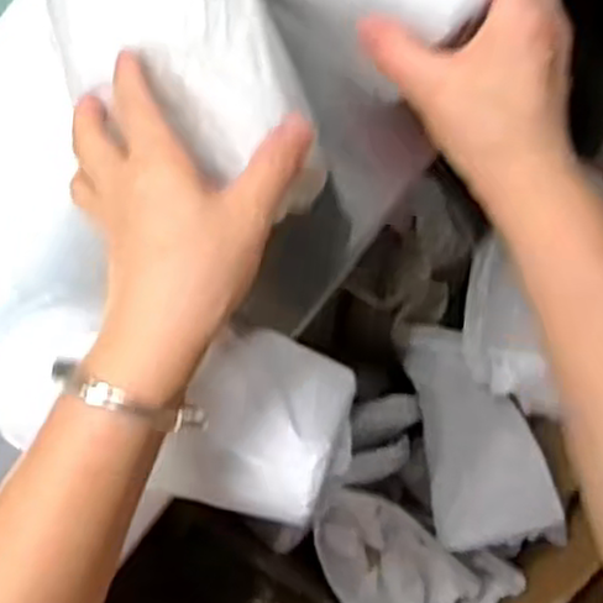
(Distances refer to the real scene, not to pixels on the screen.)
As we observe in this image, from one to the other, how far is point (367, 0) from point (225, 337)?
18.5 cm

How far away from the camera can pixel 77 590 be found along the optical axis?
33.3 cm

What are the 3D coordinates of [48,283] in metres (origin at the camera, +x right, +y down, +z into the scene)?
(-0.166, -0.012, 0.568)

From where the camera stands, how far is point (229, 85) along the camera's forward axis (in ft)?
1.35

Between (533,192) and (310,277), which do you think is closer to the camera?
(533,192)

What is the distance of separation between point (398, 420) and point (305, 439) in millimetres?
351

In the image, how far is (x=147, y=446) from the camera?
1.125 feet

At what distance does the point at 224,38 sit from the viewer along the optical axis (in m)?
0.42

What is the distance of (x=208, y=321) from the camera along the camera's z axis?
13.80 inches

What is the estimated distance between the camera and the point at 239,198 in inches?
14.50

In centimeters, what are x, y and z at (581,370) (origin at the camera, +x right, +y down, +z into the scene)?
(11.3, 2.8, 37.0)

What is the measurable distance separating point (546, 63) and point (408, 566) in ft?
1.73

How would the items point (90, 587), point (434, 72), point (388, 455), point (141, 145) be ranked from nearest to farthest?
point (90, 587), point (141, 145), point (434, 72), point (388, 455)

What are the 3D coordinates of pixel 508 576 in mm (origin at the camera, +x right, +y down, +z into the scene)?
(186, 249, 825)

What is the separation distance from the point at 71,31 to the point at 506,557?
2.048ft

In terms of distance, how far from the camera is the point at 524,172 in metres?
0.39

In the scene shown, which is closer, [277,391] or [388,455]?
[277,391]

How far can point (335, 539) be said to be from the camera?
769 mm

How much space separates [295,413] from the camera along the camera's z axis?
44.3cm

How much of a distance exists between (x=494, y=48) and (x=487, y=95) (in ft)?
0.07

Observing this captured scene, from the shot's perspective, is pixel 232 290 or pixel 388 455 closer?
pixel 232 290

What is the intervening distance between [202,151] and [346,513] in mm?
446

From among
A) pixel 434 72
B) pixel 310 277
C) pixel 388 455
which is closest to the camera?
pixel 434 72
